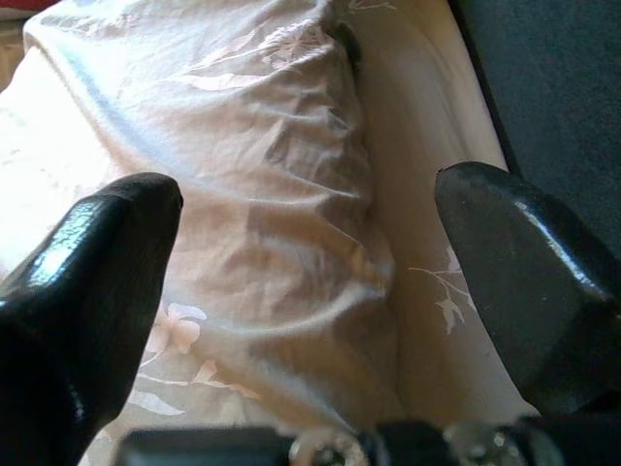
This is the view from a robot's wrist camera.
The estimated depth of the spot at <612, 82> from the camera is 22.5 cm.
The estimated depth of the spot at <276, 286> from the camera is 19.9 cm.
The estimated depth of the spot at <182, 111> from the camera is 29.0 cm.
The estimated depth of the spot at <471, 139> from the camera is 41.0 cm.
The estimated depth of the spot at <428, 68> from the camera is 46.8 cm.
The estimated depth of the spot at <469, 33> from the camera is 46.0 cm.
